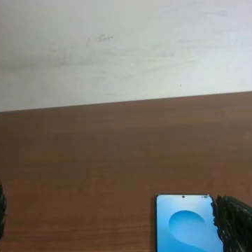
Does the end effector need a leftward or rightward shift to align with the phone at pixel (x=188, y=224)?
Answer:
The phone at pixel (x=188, y=224)? right.
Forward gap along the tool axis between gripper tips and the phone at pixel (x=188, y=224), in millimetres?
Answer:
Approximately 126 mm.
